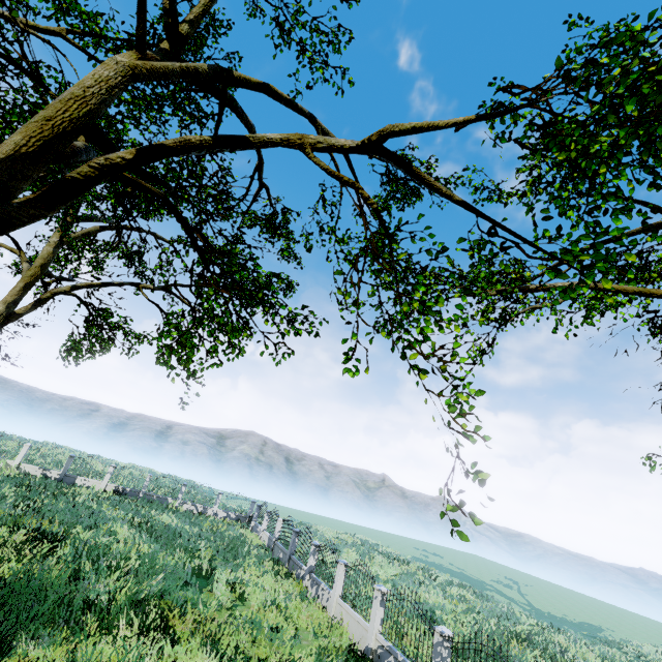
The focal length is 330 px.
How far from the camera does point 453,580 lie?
32188 mm

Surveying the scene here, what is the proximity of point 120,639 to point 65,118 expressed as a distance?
12.1 meters

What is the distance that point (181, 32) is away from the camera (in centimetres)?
1024

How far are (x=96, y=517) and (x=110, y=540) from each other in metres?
3.15

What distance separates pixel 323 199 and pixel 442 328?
10.6 m

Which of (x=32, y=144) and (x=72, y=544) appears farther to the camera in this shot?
(x=72, y=544)

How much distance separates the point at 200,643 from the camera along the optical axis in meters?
9.48

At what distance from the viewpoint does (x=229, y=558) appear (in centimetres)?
1881

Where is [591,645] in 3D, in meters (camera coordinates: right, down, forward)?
(16.57, 20.06, 21.08)

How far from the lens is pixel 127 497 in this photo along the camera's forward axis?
26.2m

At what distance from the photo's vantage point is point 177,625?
9453 mm

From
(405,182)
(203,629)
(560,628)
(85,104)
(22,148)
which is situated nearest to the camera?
(22,148)

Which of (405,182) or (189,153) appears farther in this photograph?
(405,182)

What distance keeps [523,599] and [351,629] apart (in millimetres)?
34737

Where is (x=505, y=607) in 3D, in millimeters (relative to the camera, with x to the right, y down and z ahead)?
(13074, 20755, 24828)

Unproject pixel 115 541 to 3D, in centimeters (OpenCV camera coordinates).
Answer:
(-1009, 985, 1548)

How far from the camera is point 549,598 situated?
137ft

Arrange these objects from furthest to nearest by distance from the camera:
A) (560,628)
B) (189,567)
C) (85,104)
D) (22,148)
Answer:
1. (560,628)
2. (189,567)
3. (85,104)
4. (22,148)

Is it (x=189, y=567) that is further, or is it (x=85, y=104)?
(x=189, y=567)

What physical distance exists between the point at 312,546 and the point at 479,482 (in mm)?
16133

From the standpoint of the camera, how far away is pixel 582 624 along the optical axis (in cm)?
3119

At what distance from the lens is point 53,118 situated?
21.6 feet

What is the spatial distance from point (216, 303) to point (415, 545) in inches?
2625
